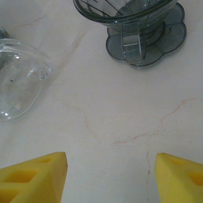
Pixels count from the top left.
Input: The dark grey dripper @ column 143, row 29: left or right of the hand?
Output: It's right for the dark grey dripper @ column 143, row 29.
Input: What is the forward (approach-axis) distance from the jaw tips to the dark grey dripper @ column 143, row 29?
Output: The dark grey dripper @ column 143, row 29 is 3.7 inches ahead.
